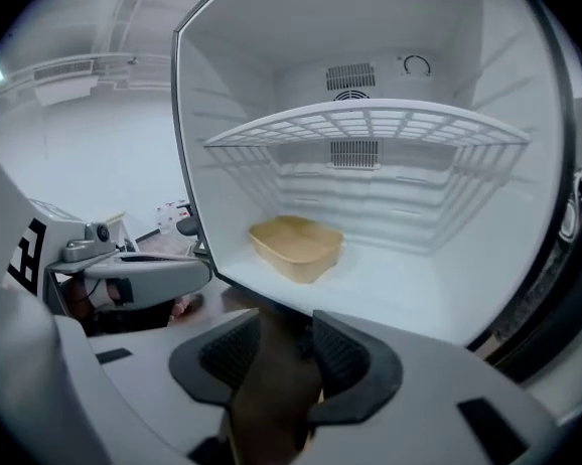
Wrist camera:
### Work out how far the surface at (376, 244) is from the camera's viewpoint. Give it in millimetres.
296 mm.

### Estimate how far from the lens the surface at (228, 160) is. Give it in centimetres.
23.3 cm.

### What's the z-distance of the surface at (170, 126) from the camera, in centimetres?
224.7 cm.

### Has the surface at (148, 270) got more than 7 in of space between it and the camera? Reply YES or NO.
NO.

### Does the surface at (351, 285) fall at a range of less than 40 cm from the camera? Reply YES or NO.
YES.

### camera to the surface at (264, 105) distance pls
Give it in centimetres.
26.6 cm.

